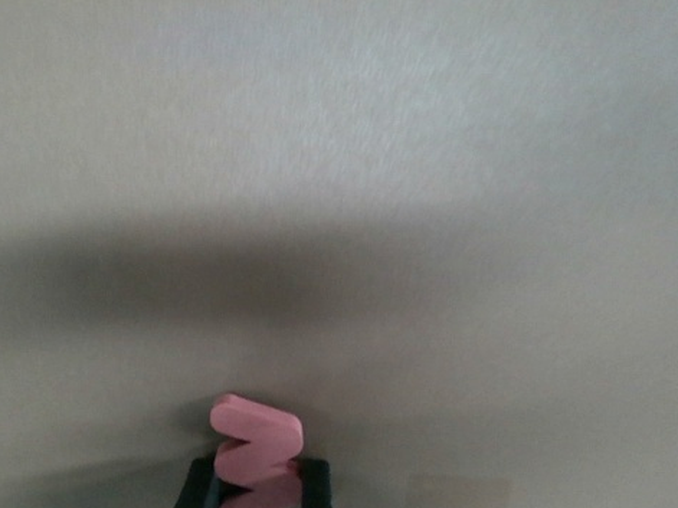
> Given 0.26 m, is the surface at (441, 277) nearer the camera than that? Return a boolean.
True
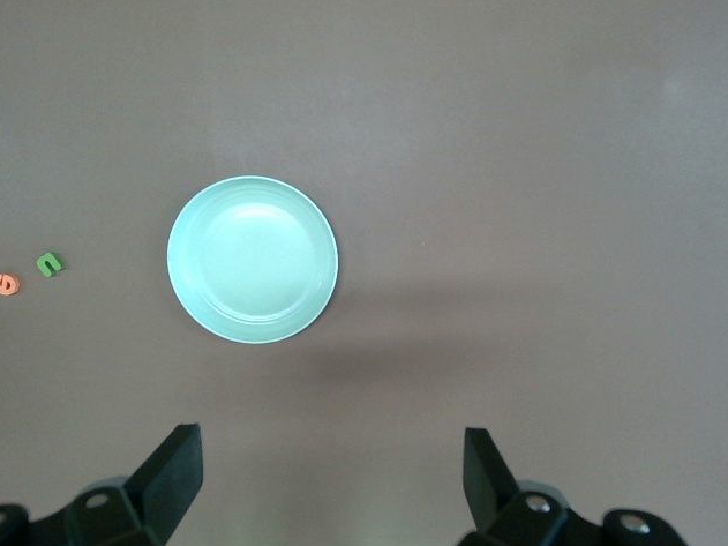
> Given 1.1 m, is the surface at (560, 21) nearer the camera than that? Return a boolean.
True
